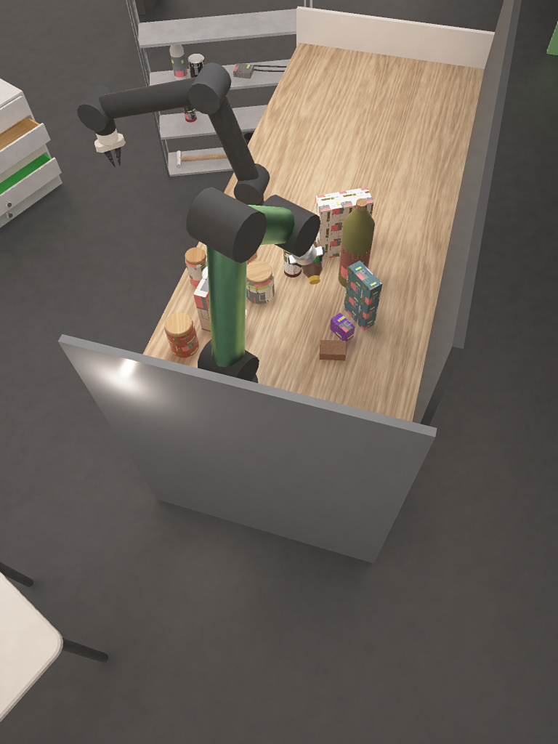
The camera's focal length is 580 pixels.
In this image, the depth of the jar at (182, 335) is roughly 159 cm.
The box at (362, 295) appears at a camera distance of 161 cm.
Measured from the camera, the bottle at (356, 239) is 161 cm away.
As far as I can tell, point (315, 425) is 123 cm from the camera.
The distance separating the jar at (182, 335) and the bottle at (356, 239) is roughly 55 cm.
The z-distance from the camera to point (226, 202) is 111 cm.
Of point (240, 192) and point (191, 49), the one farther from the camera is point (191, 49).
The actual distance between the box at (362, 295) and point (200, 210) is close to 63 cm.
